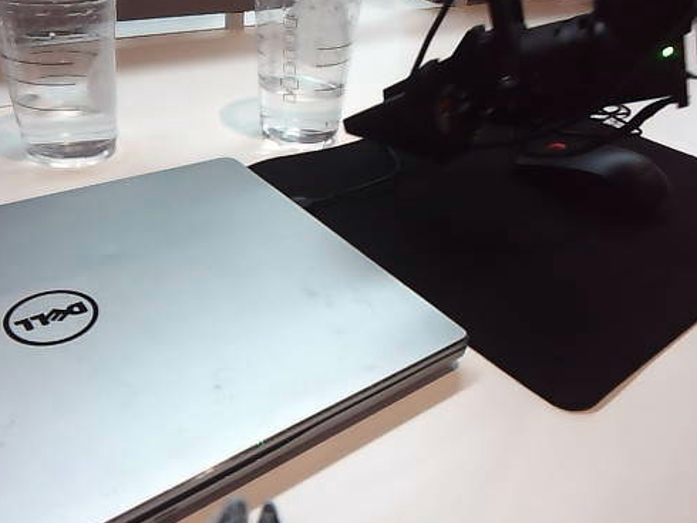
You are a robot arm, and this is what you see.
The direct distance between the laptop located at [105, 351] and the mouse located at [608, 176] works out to 366 mm.
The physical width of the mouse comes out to 46 mm.
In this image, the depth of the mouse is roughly 464 mm.
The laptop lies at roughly 283 mm from the camera.
